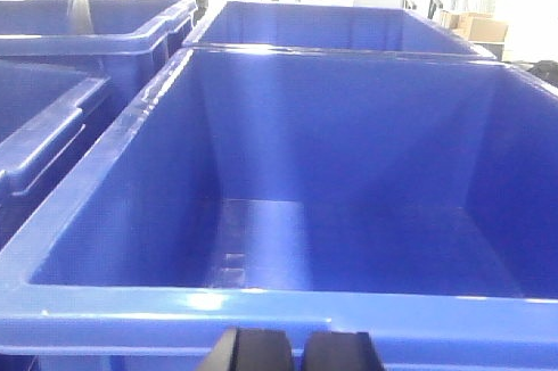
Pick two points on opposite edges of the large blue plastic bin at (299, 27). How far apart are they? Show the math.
Physical span ~ 34.6 cm
Endpoints: (198, 23), (452, 33)
Span in pixels = sqrt((452 - 198)**2 + (33 - 23)**2) = 254 px
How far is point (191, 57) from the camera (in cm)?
57.7
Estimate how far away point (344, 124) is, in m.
0.625
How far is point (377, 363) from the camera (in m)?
0.105
